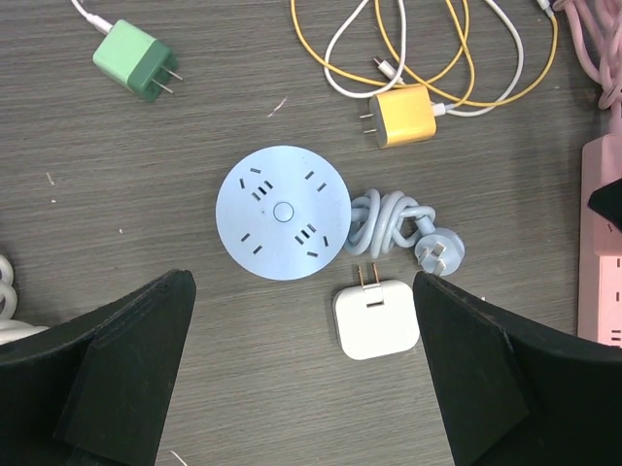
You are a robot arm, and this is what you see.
Best lateral move for the gripper to clear the yellow plug: left.
In the image, the sideways direction toward the white charger for the gripper is right.
